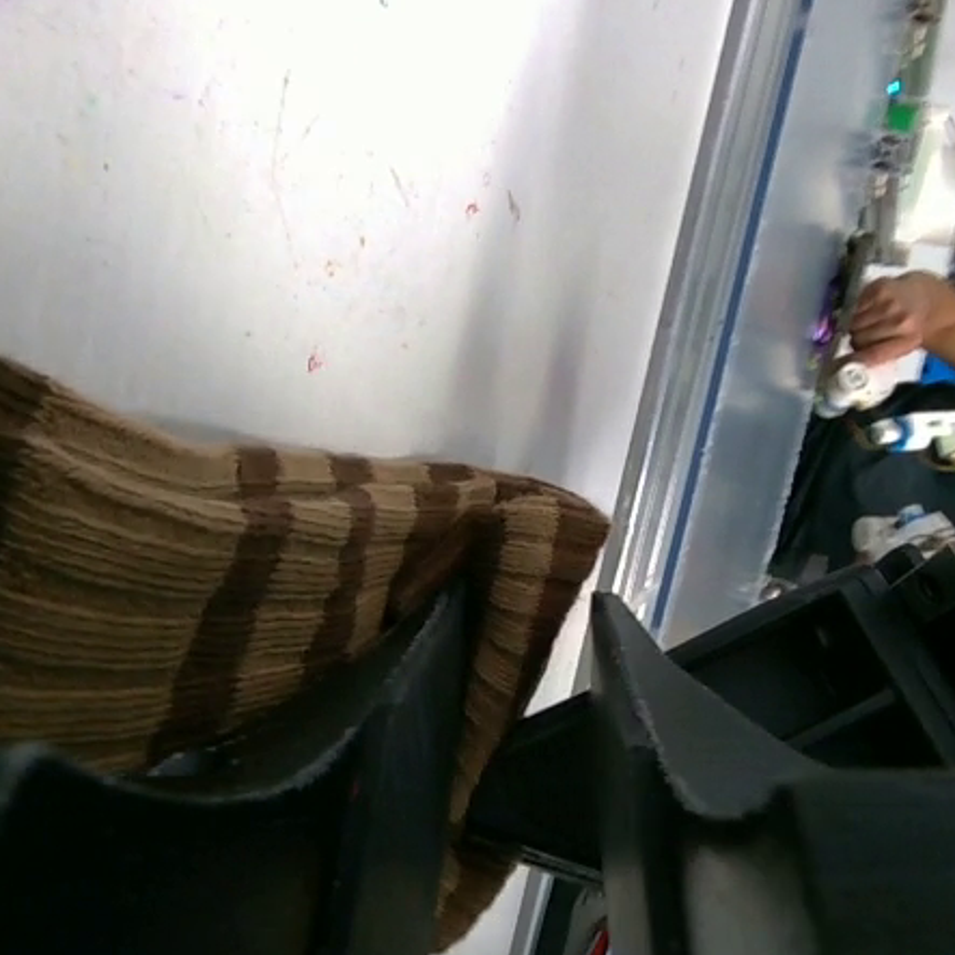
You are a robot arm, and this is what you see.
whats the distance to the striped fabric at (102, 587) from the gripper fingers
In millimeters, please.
80 millimetres.
